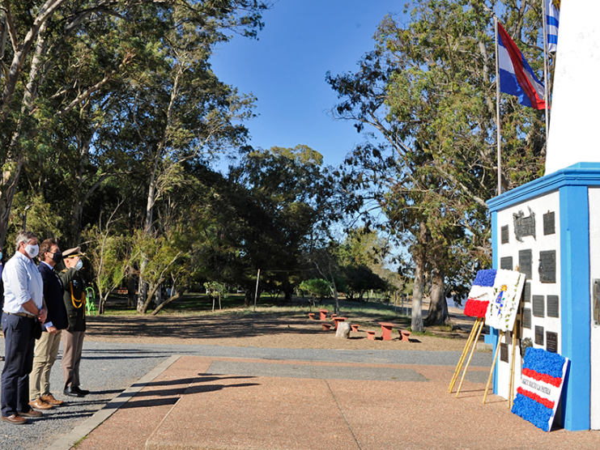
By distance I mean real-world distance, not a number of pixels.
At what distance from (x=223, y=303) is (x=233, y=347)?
101 feet

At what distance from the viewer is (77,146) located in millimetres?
32452

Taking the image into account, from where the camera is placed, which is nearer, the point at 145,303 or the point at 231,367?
the point at 231,367

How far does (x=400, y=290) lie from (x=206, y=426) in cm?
4170

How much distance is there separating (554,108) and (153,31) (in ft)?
47.2

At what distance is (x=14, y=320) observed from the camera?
549 centimetres

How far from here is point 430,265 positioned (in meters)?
22.6

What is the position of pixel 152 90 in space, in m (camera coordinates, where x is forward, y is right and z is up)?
(32.24, -8.18, 7.48)

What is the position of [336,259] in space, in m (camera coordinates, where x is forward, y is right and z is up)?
(39.55, 2.47, -2.33)

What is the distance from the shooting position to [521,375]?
6534 millimetres

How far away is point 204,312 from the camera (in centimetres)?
3307

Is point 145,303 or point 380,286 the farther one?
point 380,286

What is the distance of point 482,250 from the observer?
17939 millimetres

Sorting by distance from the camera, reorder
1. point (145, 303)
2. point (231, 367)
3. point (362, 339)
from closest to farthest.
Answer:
point (231, 367)
point (362, 339)
point (145, 303)

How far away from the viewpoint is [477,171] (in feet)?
63.1

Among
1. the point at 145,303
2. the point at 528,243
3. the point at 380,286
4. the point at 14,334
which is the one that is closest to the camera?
the point at 14,334

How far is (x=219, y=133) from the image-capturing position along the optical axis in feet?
116

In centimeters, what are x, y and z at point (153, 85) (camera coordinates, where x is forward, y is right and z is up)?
(3019, -762, 726)

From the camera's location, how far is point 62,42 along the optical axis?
61.1 ft

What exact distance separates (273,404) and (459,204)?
12550 mm

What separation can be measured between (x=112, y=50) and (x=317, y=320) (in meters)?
15.1

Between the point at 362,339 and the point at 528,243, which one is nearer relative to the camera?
the point at 528,243

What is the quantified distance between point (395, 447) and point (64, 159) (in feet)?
86.1
